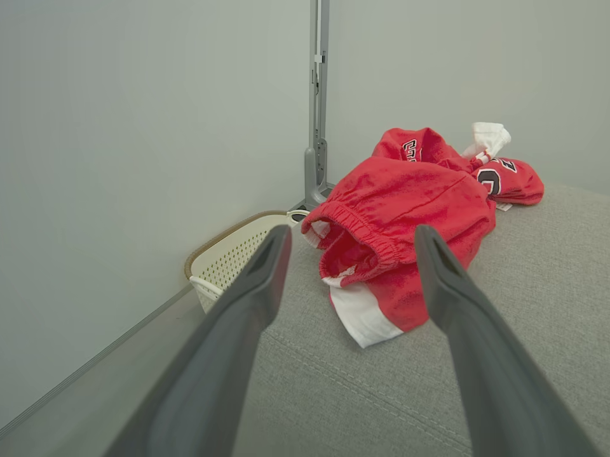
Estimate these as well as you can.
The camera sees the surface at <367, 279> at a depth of ten inches.
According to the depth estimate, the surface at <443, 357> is nine inches from the camera.
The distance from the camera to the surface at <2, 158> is fifteen inches.
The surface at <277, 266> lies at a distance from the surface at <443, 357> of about eight inches.
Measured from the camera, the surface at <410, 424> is eight inches away.
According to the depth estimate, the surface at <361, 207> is nine inches from the camera.
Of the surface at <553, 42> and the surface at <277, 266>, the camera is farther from the surface at <553, 42>.
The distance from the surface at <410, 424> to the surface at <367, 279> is four inches.
